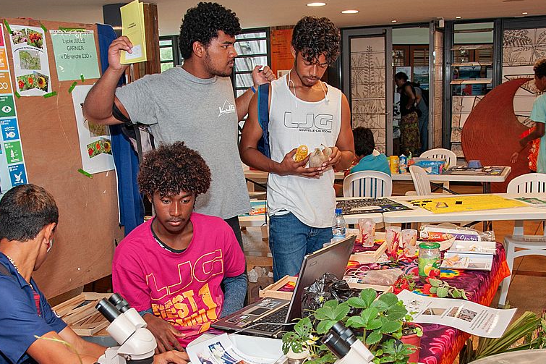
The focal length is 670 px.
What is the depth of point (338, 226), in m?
3.474
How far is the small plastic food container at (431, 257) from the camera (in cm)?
304.5
